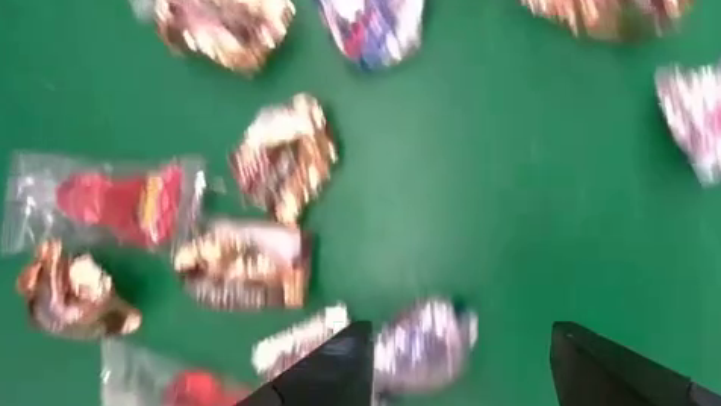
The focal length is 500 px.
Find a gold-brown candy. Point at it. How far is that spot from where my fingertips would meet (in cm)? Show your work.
Where the fingertips would meet: at (476, 350), depth ≈ 10.9 cm
Gold-brown candy: at (64, 287), depth ≈ 16.9 cm
Ahead = object depth - fingertip depth = 16.9 - 10.9 = 6.0 cm
Right of the fingertips ≈ -13.6 cm
Down from the fingertips ≈ -1.1 cm
Straight-line distance = √(ahead² + right² + down²) = √(6.0² + (-13.6)² + (-1.1)²) = 14.9 cm
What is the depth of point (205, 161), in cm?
18.1
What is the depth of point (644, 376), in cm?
7.8
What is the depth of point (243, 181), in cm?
16.1
